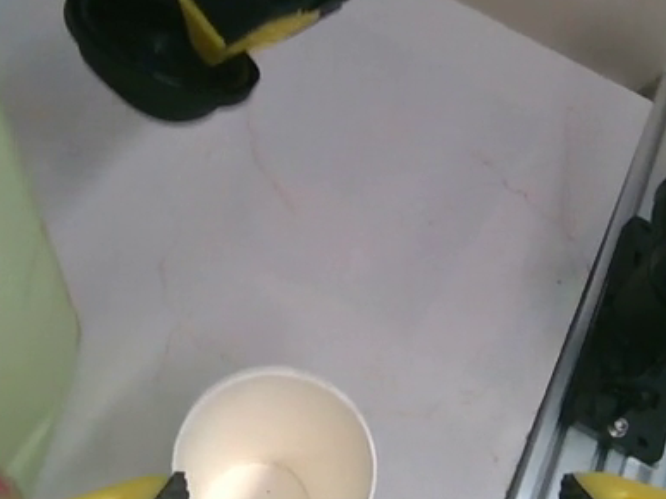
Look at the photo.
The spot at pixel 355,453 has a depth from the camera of 31.3 cm.
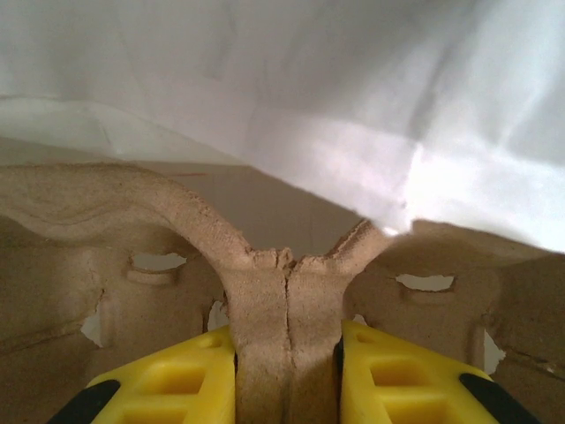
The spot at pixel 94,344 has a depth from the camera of 11.5 cm.
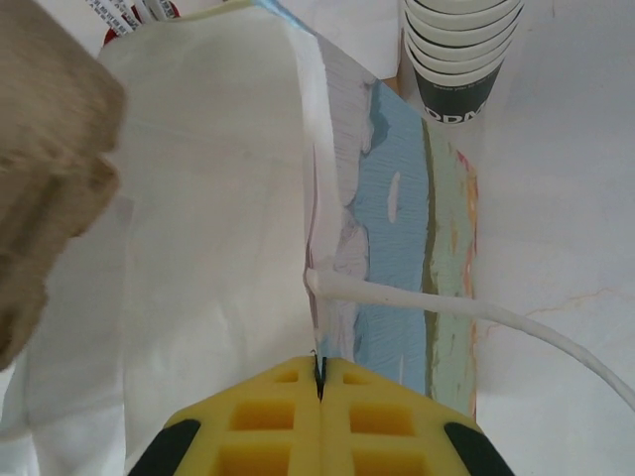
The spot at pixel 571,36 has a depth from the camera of 39.8 cm.
